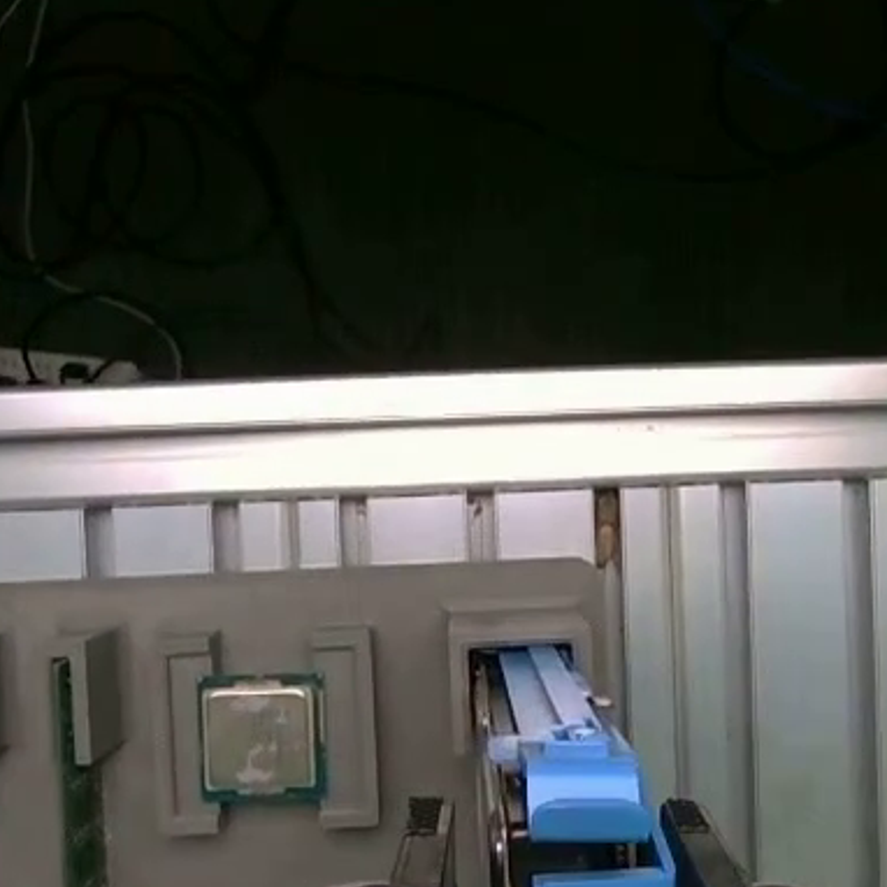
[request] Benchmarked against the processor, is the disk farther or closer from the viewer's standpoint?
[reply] closer
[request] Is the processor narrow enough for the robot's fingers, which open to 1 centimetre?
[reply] nope
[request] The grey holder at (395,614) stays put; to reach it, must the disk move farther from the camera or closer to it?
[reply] farther
